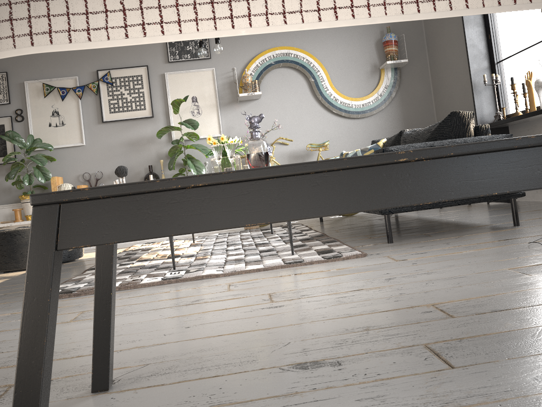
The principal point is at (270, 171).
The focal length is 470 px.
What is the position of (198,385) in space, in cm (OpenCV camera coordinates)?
(-16, 48, 106)

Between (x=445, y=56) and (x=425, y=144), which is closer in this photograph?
(x=425, y=144)

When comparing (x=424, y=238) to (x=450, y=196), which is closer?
(x=450, y=196)

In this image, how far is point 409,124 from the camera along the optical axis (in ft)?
18.6

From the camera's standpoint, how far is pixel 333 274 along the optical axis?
2122 millimetres

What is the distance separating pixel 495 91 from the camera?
456cm

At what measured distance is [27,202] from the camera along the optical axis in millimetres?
4935

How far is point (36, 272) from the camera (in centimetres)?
71

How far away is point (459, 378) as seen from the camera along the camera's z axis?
3.07 ft

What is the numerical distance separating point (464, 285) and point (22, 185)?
4931mm

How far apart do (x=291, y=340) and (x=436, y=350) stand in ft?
1.26

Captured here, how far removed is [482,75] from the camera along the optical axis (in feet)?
15.5

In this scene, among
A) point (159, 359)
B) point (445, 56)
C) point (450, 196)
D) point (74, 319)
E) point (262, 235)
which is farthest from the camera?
point (445, 56)

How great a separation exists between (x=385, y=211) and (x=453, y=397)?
6.56 feet

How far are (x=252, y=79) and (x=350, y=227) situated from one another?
2274mm

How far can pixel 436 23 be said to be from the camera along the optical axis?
5.40 metres

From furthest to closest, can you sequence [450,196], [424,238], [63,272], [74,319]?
[63,272] > [424,238] > [74,319] > [450,196]

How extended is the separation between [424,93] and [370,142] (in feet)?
2.95

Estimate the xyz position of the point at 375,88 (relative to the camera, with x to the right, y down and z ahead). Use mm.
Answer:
(1257, -993, 5632)

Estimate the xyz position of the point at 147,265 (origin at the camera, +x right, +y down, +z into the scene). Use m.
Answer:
(-0.80, 0.61, 3.04)

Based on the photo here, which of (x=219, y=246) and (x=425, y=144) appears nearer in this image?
(x=425, y=144)

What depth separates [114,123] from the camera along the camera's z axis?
5370 millimetres

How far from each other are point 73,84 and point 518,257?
4882 mm
